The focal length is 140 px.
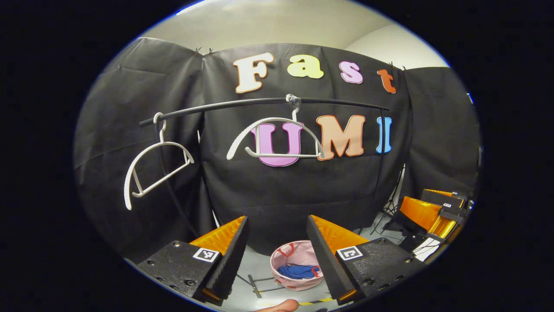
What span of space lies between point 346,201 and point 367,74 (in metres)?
1.036

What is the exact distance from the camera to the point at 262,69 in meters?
0.636

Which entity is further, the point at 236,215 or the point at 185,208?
the point at 236,215

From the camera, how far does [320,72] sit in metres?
0.629

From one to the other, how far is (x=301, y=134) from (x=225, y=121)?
0.425 metres

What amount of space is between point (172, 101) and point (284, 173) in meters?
0.781

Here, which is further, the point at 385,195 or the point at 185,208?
the point at 385,195

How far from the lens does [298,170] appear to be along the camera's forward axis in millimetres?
777

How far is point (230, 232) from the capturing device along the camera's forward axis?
0.103 metres

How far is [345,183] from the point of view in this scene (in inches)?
32.19

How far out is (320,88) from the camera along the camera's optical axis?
660 mm

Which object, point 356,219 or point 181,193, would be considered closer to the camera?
point 181,193

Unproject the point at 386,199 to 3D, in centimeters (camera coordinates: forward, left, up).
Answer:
(75.6, -82.4, -34.5)

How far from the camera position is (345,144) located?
0.745 m

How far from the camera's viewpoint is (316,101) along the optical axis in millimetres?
336

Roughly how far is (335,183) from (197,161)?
2.873 ft

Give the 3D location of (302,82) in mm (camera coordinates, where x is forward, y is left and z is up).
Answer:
(654, -140, 481)

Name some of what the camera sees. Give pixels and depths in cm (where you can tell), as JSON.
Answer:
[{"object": "pink laundry hamper", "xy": [295, 260]}, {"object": "black rail", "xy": [263, 101], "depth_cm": 30.3}, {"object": "rack base bar", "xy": [255, 286]}]
